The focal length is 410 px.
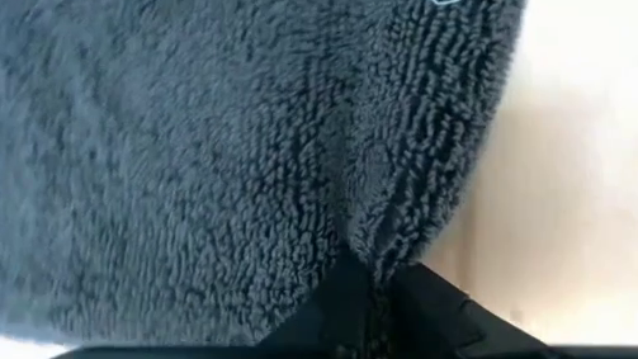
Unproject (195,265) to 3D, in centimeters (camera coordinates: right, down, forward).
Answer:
(-3.4, 2.4, 11.6)

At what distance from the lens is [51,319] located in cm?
12.6

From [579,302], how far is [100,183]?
136mm

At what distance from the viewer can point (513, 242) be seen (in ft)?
0.340

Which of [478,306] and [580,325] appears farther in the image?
[580,325]

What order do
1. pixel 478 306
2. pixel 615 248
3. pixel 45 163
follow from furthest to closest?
pixel 45 163 → pixel 615 248 → pixel 478 306

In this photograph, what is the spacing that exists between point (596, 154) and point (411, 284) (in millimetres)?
61

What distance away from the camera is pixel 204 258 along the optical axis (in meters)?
0.115

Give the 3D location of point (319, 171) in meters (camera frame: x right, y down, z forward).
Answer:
(0.000, -0.002, 0.109)

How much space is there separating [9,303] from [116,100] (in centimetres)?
7.2

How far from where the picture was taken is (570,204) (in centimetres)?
10.0

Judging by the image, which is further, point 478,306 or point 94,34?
point 94,34

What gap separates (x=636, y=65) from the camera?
0.311 ft

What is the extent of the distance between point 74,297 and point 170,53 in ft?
0.253

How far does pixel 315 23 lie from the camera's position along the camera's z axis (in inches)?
4.24

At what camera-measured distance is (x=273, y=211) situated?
111mm

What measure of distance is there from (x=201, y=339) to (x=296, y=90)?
7.4cm

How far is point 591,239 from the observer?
10.0 cm

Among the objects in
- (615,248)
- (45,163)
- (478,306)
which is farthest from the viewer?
(45,163)

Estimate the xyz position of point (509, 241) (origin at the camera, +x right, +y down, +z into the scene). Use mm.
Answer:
(50, 16, 104)

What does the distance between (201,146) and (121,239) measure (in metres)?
0.037

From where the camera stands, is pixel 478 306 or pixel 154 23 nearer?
pixel 478 306

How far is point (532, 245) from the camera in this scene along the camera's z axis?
103 millimetres
